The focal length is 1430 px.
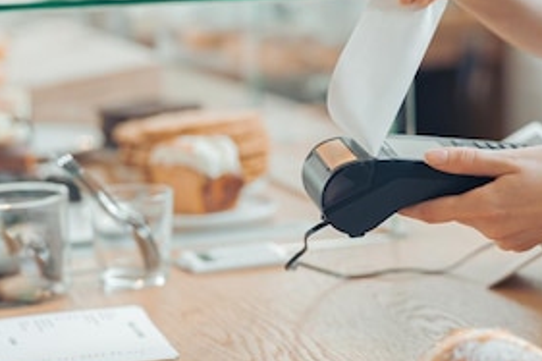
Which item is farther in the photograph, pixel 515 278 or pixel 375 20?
pixel 515 278

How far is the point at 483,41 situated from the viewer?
12.5ft

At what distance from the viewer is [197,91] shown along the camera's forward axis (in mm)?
2220

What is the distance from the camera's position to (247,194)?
1847mm

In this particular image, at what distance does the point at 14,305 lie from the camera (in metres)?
1.49

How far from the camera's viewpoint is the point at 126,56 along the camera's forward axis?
234cm

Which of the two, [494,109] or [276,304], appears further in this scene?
[494,109]

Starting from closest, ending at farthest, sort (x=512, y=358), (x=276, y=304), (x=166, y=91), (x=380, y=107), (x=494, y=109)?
(x=512, y=358)
(x=380, y=107)
(x=276, y=304)
(x=166, y=91)
(x=494, y=109)

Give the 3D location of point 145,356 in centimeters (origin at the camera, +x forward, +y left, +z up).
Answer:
(130, 11, -16)

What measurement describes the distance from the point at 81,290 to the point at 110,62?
0.86 m

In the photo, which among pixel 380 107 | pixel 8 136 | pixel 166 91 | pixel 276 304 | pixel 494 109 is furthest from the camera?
pixel 494 109

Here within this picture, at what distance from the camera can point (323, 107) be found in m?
2.02

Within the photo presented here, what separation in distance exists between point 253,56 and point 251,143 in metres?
0.30

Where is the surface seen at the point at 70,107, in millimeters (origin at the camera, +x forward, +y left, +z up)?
(2237, 310, 113)

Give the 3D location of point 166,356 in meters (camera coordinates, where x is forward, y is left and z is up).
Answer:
(1.31, 0.10, -0.16)

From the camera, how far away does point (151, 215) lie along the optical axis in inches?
62.1

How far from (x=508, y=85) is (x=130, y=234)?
99.2 inches

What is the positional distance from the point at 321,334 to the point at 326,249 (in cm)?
32

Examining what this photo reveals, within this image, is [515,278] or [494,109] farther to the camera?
[494,109]

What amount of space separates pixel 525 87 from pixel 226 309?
2567 millimetres

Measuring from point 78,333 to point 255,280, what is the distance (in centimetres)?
26

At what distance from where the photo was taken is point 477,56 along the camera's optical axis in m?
3.82

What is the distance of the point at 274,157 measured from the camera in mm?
1941
